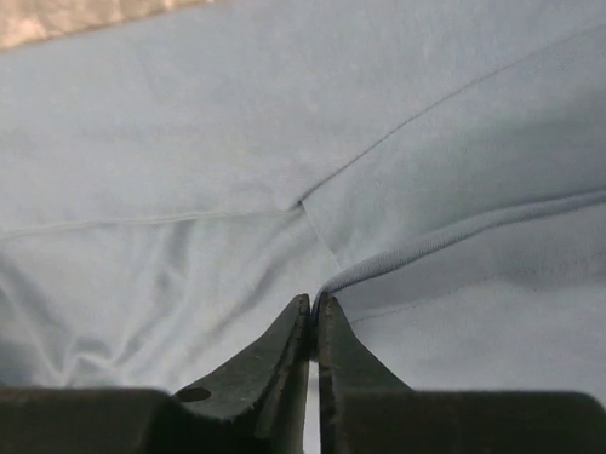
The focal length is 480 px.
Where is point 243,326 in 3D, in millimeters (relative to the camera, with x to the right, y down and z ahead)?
(-30, 50, 240)

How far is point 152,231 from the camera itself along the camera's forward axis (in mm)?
246

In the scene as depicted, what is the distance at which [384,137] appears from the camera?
178mm

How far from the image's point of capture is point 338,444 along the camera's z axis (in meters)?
0.03

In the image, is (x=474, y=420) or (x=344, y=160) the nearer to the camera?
(x=474, y=420)

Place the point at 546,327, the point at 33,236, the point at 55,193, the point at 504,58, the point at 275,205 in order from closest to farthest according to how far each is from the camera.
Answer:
the point at 504,58 < the point at 546,327 < the point at 275,205 < the point at 55,193 < the point at 33,236

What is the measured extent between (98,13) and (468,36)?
0.523 feet

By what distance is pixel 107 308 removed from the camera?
28.2 cm

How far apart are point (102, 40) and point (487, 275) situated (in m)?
0.19

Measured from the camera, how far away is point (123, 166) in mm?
240

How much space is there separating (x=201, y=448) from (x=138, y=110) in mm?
208

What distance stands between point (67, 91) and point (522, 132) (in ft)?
0.68

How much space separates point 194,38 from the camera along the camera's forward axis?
0.20 m

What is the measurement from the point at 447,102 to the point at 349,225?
62mm

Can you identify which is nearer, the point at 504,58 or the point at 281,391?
the point at 281,391

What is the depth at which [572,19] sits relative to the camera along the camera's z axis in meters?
0.14

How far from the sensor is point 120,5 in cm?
21.0

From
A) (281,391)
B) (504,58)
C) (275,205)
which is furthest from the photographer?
(275,205)

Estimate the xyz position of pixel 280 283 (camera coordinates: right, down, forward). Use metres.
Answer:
(-0.010, 0.026, 0.221)

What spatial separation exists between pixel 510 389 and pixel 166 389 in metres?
0.19

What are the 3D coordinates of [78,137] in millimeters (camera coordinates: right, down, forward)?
(-113, -45, 247)

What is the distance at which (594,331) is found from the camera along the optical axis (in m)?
0.17

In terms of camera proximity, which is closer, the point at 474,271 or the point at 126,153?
the point at 474,271
